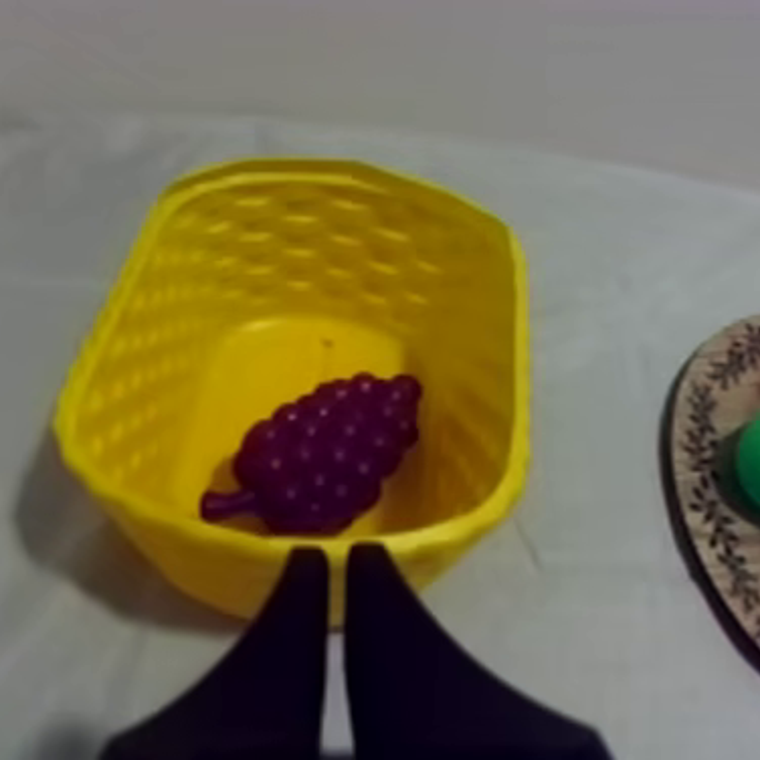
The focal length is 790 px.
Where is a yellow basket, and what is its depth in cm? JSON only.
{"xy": [146, 344], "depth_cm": 38.2}
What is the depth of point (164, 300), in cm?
40.1
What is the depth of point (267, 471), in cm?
36.1
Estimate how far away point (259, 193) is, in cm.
42.0
